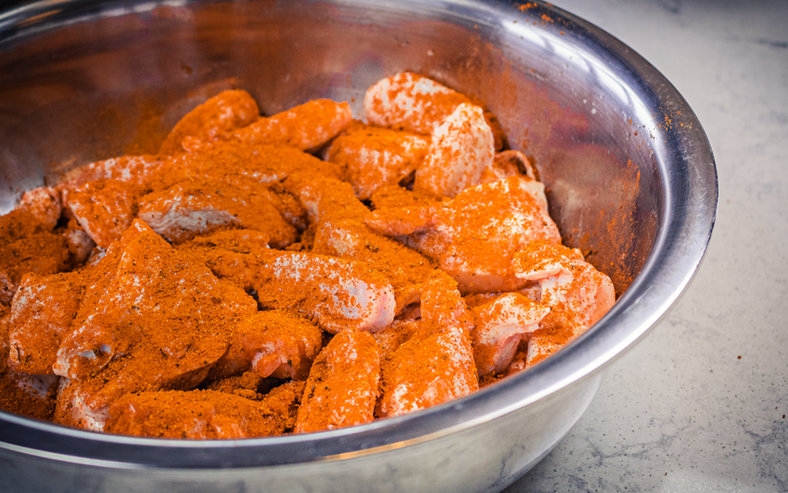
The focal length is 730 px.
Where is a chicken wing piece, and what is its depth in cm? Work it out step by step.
Location: (147, 322)
Opposite edges: (62, 375), (214, 277)
Size in the image = √((214 − 62)² + (375 − 277)²) = 181 px
Physical size ≈ 8.5 cm
Depth = focal length × physical size / size in the image = 730 × 8.5 / 181 = 34.3 cm
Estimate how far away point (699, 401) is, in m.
0.419
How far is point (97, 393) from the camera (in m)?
0.319
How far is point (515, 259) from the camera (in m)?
0.388
